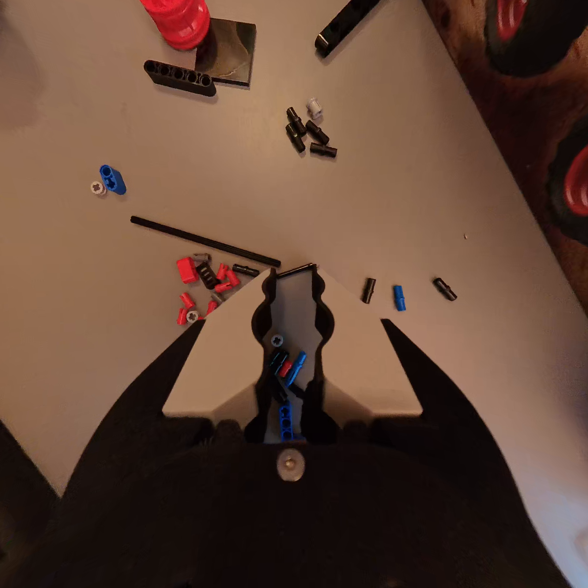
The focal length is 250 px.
Q: Could you estimate how far the red hub at (178, 22) is from the camera in cm?
A: 13.1
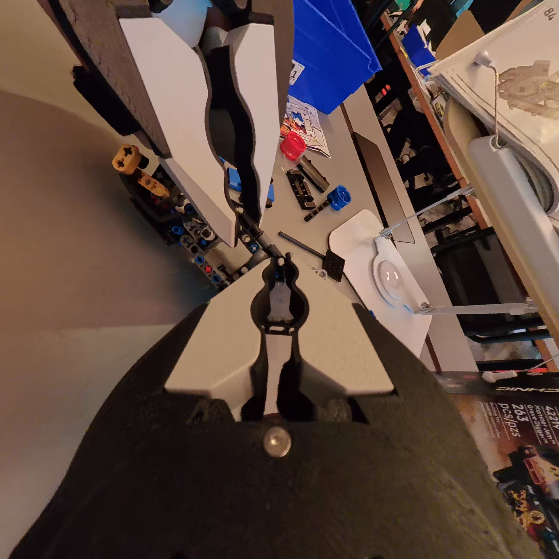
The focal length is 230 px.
Q: Could you estimate how far the dark axle at (267, 243) is from the camera in cm?
A: 15.1
